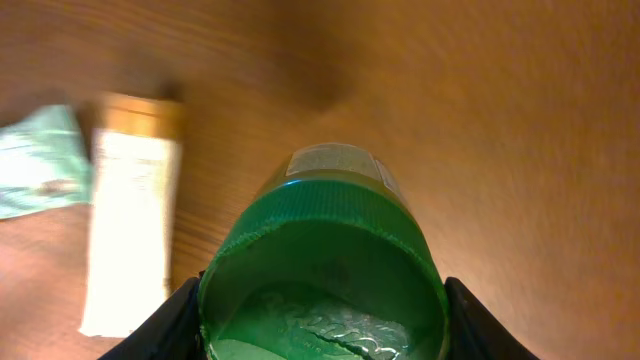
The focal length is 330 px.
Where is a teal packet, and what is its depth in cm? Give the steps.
Position in the image: (45, 168)
Edges: (30, 115), (48, 208)
Size in the image = sqrt((48 - 30)^2 + (208 - 115)^2) = 95 px
Real size: about 7.7 cm
Distance from the camera = focal length * real size / size in the image = 330 * 7.7 / 95 = 26.7 cm
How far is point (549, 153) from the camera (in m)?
0.221
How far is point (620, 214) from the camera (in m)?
0.220
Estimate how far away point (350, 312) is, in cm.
7.5
